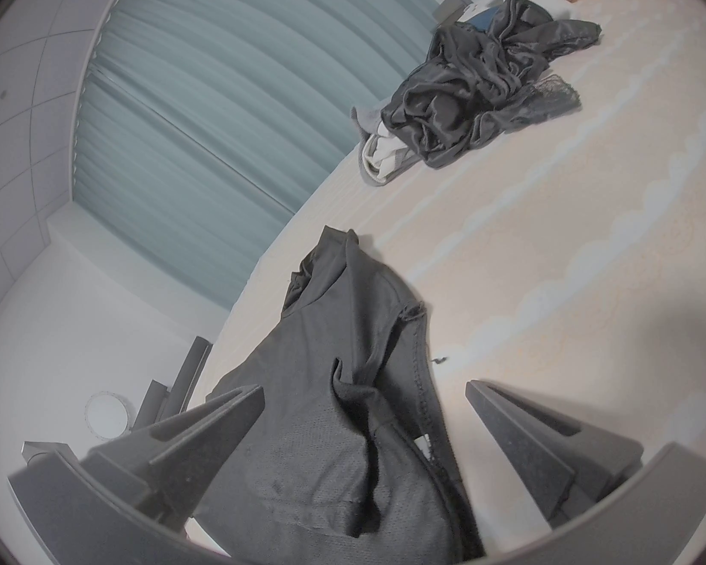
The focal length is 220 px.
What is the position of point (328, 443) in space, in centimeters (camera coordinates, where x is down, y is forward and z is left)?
(9.8, 11.8, 1.6)

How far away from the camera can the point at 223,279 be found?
6.941 feet

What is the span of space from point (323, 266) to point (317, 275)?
1.6 cm

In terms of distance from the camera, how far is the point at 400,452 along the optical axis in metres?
0.088

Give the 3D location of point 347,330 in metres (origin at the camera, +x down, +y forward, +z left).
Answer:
(0.041, 0.184, 0.004)

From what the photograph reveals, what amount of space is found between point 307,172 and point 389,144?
1306 millimetres

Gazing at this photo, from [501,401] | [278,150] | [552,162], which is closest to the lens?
[501,401]

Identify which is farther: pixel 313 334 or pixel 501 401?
pixel 313 334

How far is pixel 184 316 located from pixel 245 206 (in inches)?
58.16

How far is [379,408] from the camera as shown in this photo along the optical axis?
0.108 metres

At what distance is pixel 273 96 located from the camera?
105.6cm

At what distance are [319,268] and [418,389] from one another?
0.835ft

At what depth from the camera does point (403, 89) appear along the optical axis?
22.6cm

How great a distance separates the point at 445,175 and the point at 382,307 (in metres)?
0.152

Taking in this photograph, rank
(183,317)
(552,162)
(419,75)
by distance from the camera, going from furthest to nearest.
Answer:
1. (183,317)
2. (419,75)
3. (552,162)

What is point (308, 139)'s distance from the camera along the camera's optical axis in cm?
124.7

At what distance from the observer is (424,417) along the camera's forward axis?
9.5 cm

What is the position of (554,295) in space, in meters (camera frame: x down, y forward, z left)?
(0.006, 0.077, -0.089)

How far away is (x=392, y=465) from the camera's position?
0.087 metres

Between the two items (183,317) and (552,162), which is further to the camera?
(183,317)

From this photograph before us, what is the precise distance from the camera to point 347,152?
130.2 cm

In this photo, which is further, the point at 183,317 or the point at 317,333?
the point at 183,317

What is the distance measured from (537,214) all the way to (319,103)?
1470mm
